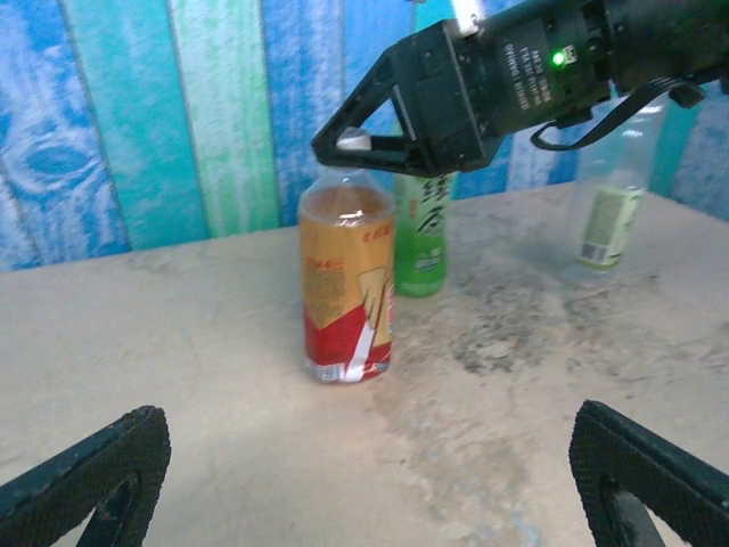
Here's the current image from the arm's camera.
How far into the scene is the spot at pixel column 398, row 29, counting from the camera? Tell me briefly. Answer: 21.8 inches or so.
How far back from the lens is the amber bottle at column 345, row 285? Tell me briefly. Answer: The amber bottle at column 345, row 285 sits about 11.7 inches away.
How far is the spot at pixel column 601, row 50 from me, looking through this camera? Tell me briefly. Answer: Estimated at 7.3 inches.
